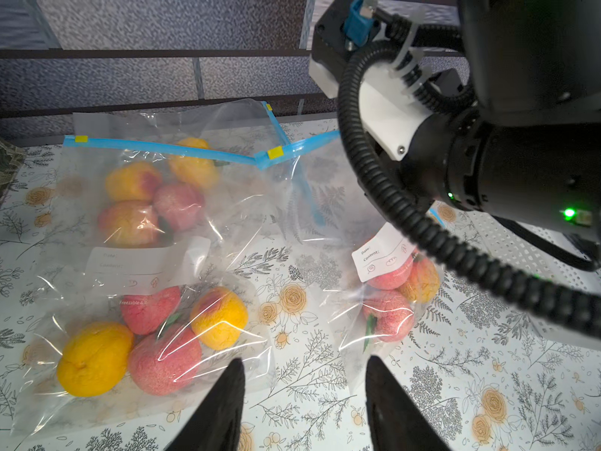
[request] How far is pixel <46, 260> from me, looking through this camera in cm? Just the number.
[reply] 33.0
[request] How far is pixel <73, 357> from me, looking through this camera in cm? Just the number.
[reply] 24.7
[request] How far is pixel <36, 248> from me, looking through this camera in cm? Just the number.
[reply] 33.3
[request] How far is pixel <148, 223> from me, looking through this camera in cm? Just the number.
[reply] 32.0
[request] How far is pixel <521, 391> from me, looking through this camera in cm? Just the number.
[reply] 38.2
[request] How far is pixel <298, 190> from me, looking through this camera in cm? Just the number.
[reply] 45.7
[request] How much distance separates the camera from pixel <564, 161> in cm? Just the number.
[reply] 9.6
